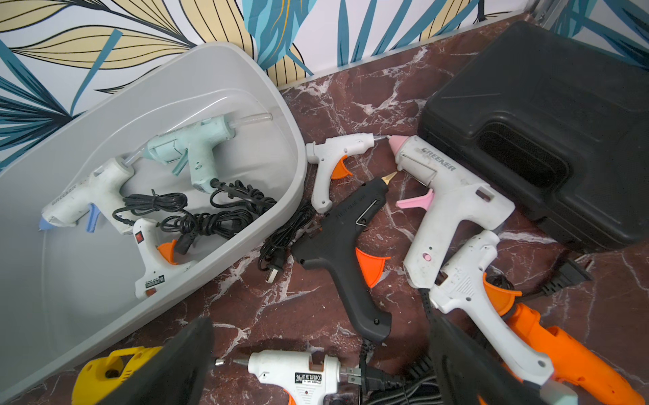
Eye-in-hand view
### When listing objects in order starting from the image's left edge, does the orange gun at x=580, y=369 come after or before the gripper?
After.

### Looking from the camera, where would a wedge on the orange gun at x=580, y=369 stop it from drifting sideways into the small white glue gun at x=328, y=154, left or right?
Left.

